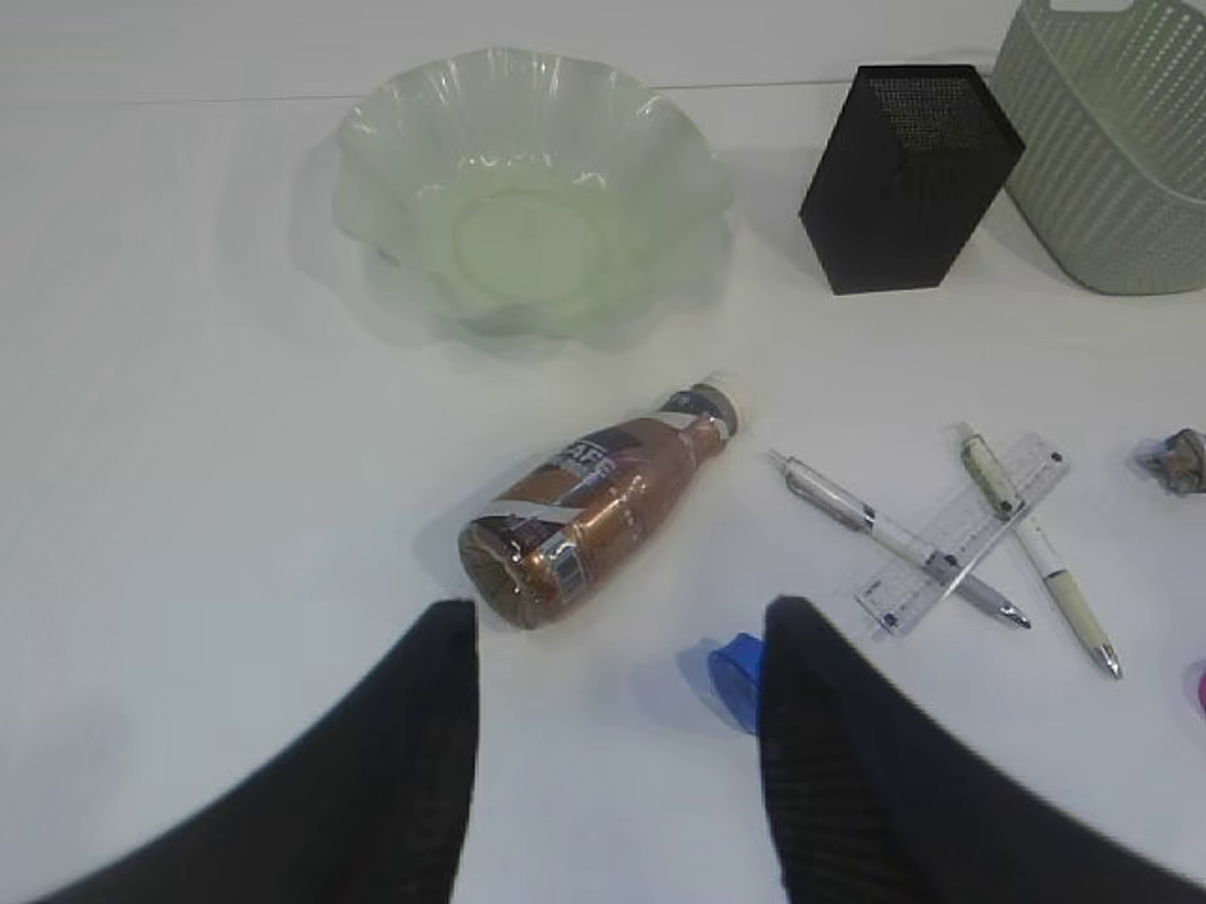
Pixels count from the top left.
width (the coffee bottle near (598, 501)) (cm) ... 5
width (the ruffled green plate near (532, 189)) (cm) ... 21
Distance (the coffee bottle near (598, 501), the blue pencil sharpener near (735, 675)) (cm) ... 9
max dimension of the coffee bottle near (598, 501) (cm) ... 15
nearer the camera, the coffee bottle near (598, 501) or the green basket near (1112, 142) ... coffee bottle
estimated depth of the blue pencil sharpener near (735, 675) (cm) ... 39
